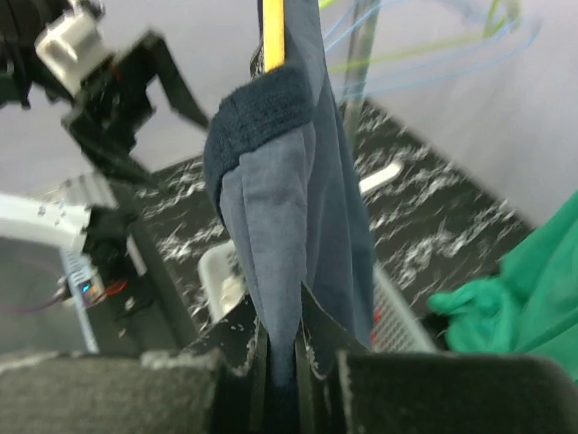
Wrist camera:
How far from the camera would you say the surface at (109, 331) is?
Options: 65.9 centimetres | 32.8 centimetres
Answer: 65.9 centimetres
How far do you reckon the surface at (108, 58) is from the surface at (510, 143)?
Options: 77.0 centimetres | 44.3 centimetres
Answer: 77.0 centimetres
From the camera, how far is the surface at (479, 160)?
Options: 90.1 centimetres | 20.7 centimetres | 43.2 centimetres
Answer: 90.1 centimetres
